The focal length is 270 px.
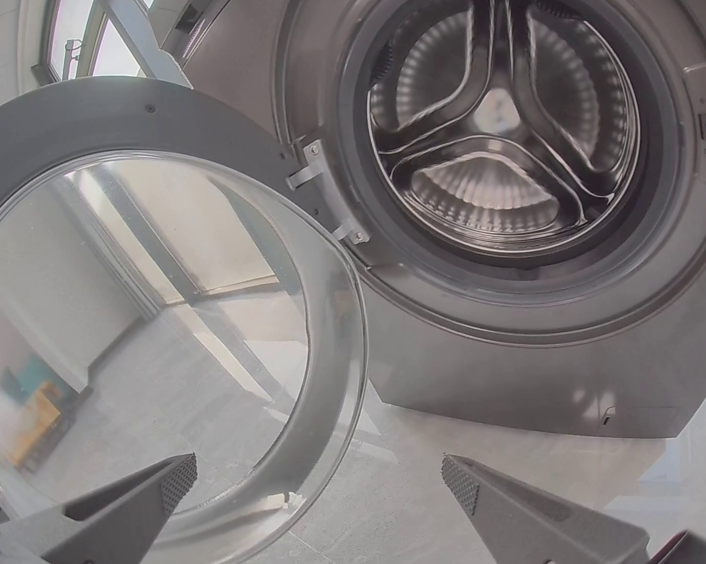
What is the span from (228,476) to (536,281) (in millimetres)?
784

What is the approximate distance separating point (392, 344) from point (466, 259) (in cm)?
17.1

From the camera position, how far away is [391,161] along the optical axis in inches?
21.26

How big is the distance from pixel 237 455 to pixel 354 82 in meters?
0.825

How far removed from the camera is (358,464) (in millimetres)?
459

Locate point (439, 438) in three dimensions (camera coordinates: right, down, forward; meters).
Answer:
(0.176, 0.292, 0.450)

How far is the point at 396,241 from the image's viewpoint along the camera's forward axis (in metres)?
0.302

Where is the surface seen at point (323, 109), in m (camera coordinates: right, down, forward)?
(-0.024, -0.173, 0.245)

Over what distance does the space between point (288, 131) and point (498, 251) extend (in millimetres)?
281

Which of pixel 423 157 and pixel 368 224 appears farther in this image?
pixel 423 157

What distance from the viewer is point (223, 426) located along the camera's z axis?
70.4 cm

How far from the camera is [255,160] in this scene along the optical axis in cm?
23.0

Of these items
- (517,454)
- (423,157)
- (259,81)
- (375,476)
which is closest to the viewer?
(259,81)

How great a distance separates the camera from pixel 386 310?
37.1 centimetres

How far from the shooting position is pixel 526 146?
1.320ft

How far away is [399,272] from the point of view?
1.079 feet

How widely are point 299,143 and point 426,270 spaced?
20.1 centimetres

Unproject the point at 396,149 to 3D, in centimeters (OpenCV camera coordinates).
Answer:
(9.1, -26.8, 52.0)

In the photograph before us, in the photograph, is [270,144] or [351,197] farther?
[351,197]

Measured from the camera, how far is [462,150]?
466 mm

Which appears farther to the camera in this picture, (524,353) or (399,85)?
(399,85)

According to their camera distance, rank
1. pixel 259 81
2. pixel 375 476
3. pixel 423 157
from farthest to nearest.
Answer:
pixel 423 157 → pixel 375 476 → pixel 259 81

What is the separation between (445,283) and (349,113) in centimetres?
20.5
